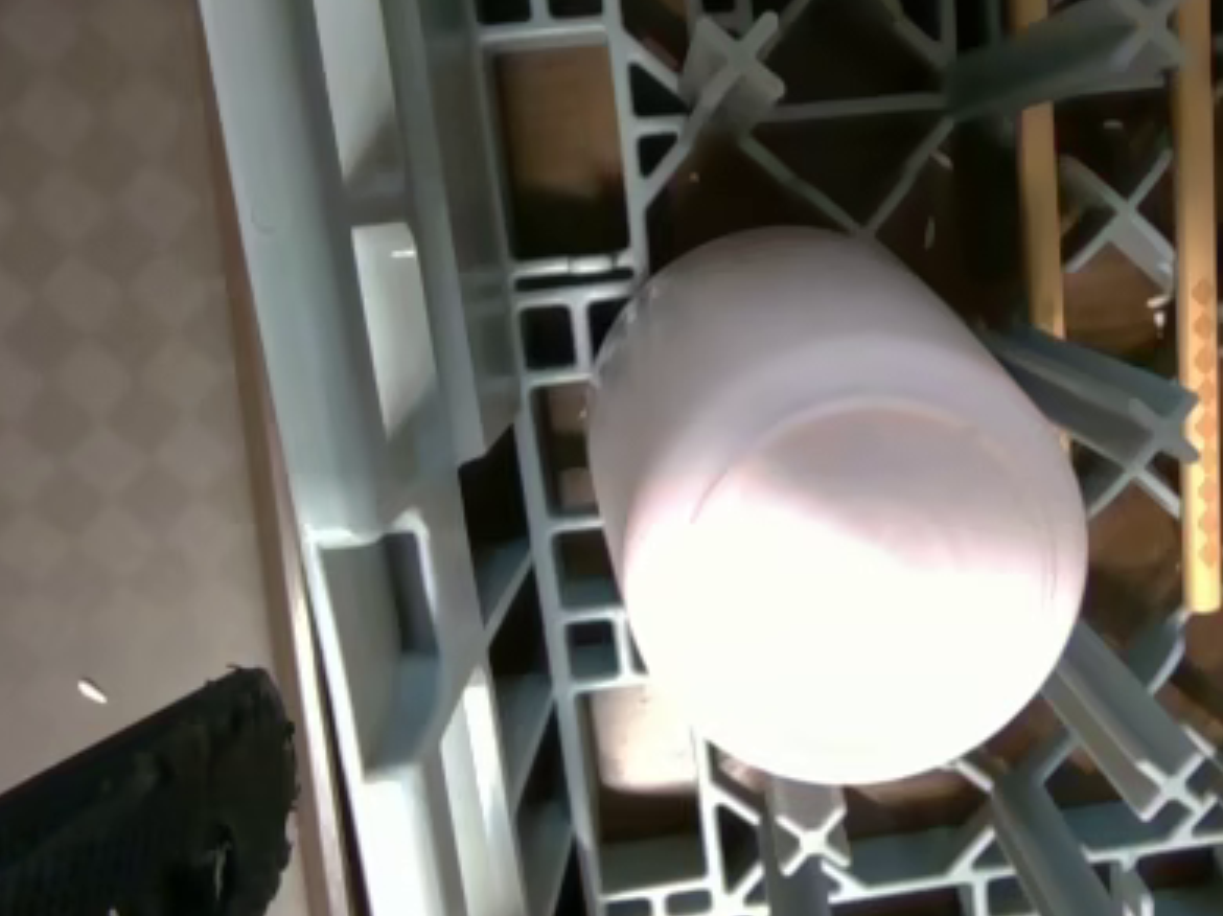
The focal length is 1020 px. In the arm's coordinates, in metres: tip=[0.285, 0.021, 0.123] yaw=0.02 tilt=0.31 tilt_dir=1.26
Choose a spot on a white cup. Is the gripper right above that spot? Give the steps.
White cup: at (835, 484)
Where the gripper would land: (745, 650)
Error right in the picture ≈ 0.010 m
Error up in the picture ≈ 0.021 m
Picture right, in the arm's axes = (cos(yaw), sin(yaw)) = (cos(0.02), sin(0.02)) = (1.000, 0.020)
Picture up, in the arm's axes = (-sin(yaw), cos(yaw)) = (-0.020, 1.000)
Move = error right * picture right + error up * picture up = 0.010 * (1.000, 0.020) + 0.021 * (-0.020, 1.000) = (0.010, 0.021) m
Goal = tip + move = (0.285, 0.021) + (0.010, 0.021) = (0.295, 0.042) m
Length of the move = sqrt(0.010^2 + 0.021^2) = 0.023 m
Lined up (within 0.02 m)? 0.023 >= 0.02, so no
